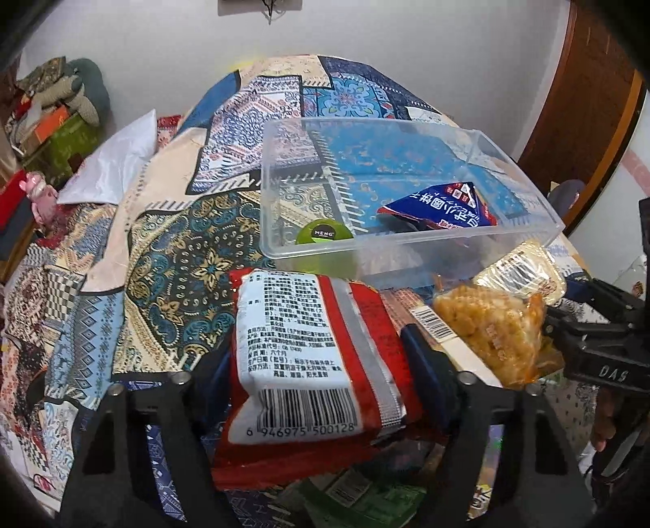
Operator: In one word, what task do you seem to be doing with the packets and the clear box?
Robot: Packing
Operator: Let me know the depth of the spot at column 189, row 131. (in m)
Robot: 0.34 m
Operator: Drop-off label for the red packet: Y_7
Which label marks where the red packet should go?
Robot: Y_7
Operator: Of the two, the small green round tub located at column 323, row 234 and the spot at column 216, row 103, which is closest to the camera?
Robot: the small green round tub located at column 323, row 234
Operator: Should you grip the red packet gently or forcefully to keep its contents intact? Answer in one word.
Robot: Gently
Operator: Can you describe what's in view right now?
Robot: A black gripper is over a red snack packet on a patchwork-patterned cloth, with a clear plastic box holding a blue packet and a small green round item behind it, and other packets nearby.
